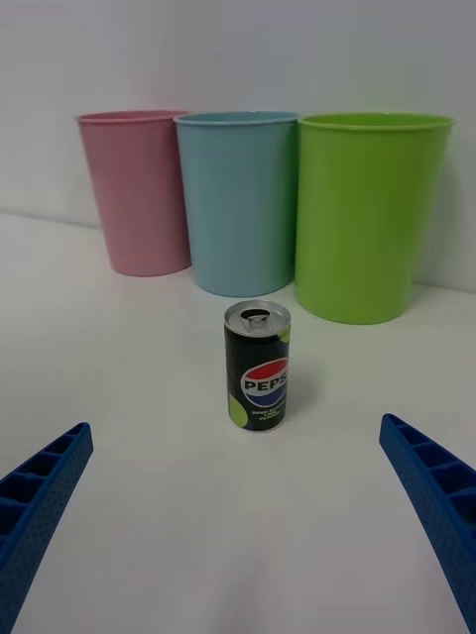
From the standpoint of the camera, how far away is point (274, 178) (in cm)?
46.4

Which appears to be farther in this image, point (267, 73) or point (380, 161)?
point (267, 73)

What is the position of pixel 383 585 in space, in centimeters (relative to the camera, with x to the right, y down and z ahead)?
(9.0, 16.1, 23.3)

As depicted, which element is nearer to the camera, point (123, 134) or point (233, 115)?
point (123, 134)

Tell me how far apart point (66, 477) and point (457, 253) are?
1.816ft

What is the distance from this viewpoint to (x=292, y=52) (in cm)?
50.5

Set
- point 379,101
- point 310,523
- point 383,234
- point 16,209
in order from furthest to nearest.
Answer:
point 16,209, point 379,101, point 383,234, point 310,523

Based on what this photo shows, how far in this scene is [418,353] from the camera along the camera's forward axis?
1.405ft

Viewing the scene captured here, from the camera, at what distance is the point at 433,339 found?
1.475 feet

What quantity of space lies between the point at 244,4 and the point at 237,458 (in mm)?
555

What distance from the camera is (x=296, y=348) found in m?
0.441

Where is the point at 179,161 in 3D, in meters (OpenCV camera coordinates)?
(-0.074, -0.218, 0.536)

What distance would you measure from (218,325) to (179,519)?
252mm

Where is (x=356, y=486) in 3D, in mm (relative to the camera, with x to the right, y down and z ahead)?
(92, 125, 290)

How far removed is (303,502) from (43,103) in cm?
79.9

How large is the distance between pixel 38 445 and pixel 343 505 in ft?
0.830

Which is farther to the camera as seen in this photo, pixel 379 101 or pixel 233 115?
pixel 233 115

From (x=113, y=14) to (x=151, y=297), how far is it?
17.13 inches

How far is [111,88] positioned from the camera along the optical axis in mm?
640

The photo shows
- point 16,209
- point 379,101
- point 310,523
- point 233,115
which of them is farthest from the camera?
point 16,209

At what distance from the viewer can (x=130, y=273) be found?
60.7cm

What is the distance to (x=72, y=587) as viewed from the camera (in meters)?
0.236

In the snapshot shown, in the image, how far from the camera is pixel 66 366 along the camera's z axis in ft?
1.383
